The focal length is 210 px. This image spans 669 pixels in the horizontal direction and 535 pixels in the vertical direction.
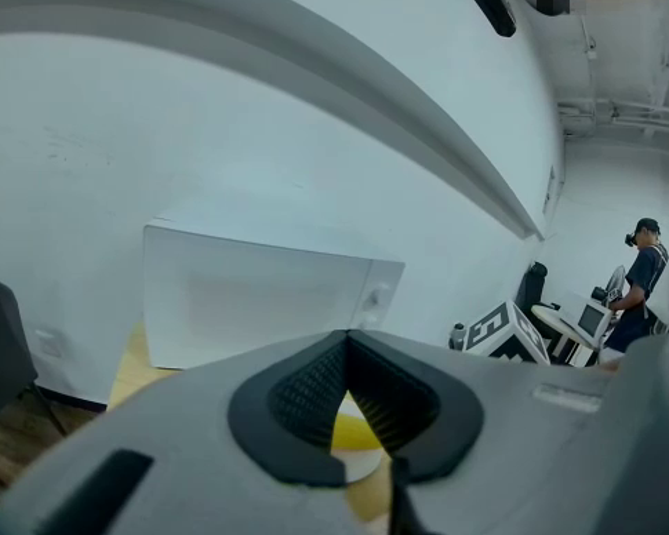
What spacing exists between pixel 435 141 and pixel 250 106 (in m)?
0.790

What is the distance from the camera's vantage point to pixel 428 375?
0.064 metres

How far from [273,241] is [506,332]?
0.295 meters

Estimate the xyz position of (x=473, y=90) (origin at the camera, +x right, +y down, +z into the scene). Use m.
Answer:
(0.598, -0.727, 0.578)

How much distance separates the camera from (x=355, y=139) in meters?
0.615

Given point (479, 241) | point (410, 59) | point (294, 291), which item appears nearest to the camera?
point (294, 291)

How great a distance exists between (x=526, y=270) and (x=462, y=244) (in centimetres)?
206.3

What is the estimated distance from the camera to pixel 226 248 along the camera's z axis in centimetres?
25.8

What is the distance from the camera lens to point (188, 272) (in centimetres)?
24.7

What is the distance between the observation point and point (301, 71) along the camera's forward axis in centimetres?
44.7

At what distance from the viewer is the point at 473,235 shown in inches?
48.21

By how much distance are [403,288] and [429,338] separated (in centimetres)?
67.3

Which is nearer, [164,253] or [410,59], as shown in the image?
[164,253]

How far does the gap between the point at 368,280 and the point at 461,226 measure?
1028mm

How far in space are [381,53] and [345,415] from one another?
831 millimetres

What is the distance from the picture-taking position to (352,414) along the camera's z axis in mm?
320

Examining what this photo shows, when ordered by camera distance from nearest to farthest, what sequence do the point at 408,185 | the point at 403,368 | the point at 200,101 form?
the point at 403,368 < the point at 200,101 < the point at 408,185

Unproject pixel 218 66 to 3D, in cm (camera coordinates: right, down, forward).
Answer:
(-31.7, -51.4, 35.3)

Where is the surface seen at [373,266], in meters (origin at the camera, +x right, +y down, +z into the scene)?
(0.073, -0.001, 0.391)

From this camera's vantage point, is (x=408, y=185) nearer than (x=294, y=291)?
No

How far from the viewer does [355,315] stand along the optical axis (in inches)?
16.62

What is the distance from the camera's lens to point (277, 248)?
0.950 ft

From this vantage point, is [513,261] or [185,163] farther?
[513,261]
